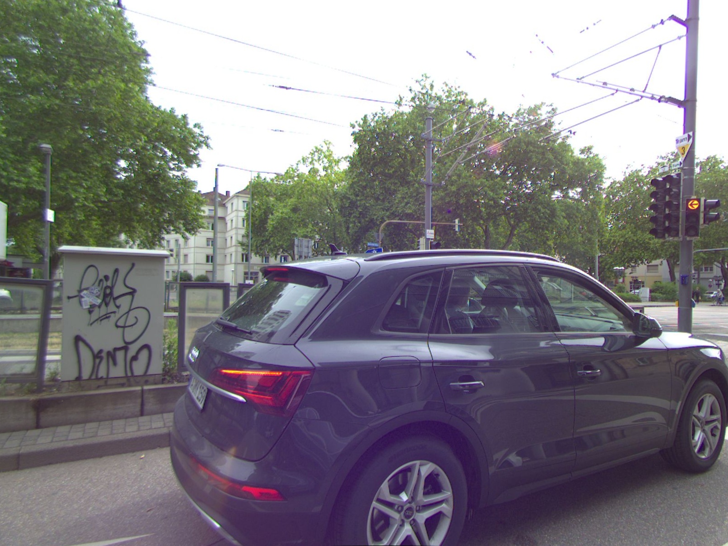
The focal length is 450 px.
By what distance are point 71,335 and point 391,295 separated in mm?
3301

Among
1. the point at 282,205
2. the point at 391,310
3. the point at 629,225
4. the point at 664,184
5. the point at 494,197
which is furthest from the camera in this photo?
the point at 629,225

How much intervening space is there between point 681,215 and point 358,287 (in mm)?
10071

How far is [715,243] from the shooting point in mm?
57947

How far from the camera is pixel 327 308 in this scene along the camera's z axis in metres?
2.17

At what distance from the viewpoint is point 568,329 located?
2742 millimetres

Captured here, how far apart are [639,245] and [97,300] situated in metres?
80.6

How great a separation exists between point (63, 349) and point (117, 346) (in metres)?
0.41

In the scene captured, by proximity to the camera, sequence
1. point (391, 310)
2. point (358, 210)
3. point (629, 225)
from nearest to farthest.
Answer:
point (391, 310)
point (358, 210)
point (629, 225)

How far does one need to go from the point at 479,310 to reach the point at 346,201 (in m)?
44.0

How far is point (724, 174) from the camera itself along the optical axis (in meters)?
55.6

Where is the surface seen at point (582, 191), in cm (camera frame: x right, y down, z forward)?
(2154, -771, 4313)

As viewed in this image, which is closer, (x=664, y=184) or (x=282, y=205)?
(x=664, y=184)

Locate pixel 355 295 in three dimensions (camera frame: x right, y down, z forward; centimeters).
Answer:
(-4, 11, 224)

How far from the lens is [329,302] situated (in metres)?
2.07

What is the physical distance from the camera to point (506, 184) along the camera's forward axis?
118 feet

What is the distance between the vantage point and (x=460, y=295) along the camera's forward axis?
3617mm

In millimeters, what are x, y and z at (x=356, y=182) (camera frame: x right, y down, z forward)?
(-747, -10011, 51648)

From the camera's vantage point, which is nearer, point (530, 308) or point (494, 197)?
point (530, 308)

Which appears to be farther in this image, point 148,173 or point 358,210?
point 358,210

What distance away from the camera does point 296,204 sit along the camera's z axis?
62334 mm

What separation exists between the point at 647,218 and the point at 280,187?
59313 mm

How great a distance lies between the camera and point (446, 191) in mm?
37058
